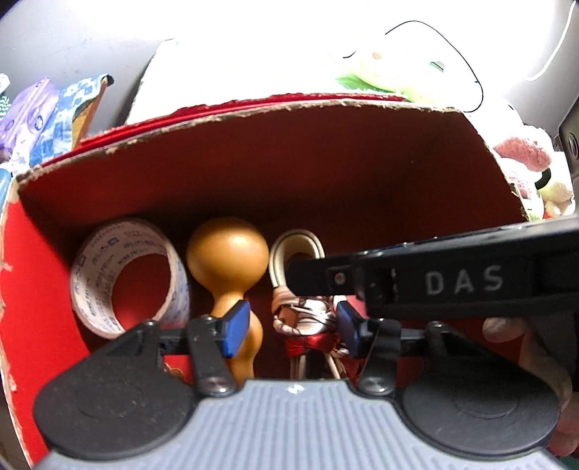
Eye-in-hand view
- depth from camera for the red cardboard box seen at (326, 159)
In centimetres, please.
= 17.5
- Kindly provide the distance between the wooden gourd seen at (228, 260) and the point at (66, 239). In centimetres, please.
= 12.3
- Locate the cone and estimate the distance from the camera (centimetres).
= Not in frame.
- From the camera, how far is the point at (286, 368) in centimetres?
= 19.0
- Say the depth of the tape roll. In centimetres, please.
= 20.0
